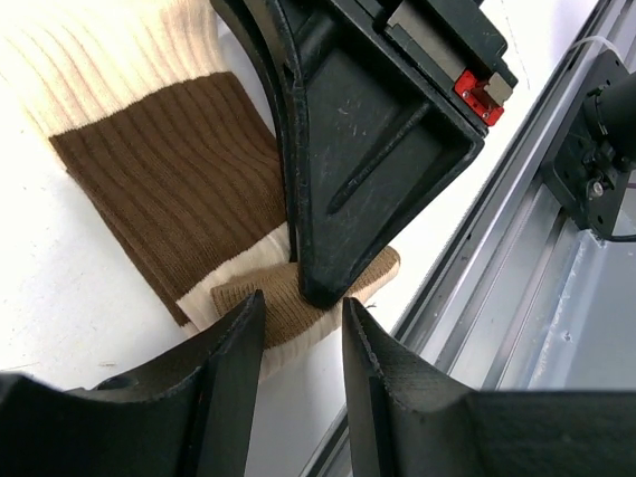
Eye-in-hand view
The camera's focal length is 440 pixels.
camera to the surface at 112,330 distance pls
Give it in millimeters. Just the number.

141

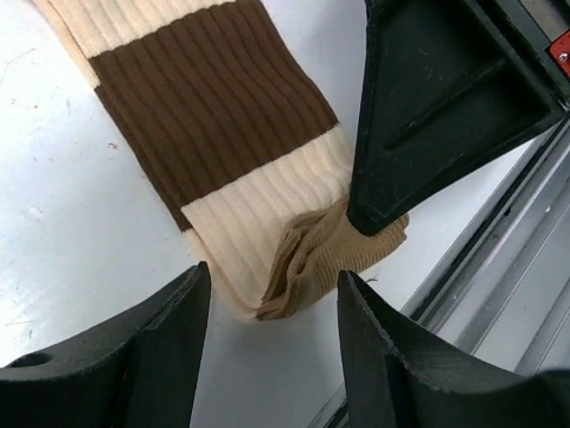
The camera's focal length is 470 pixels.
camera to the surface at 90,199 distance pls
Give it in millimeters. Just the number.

164

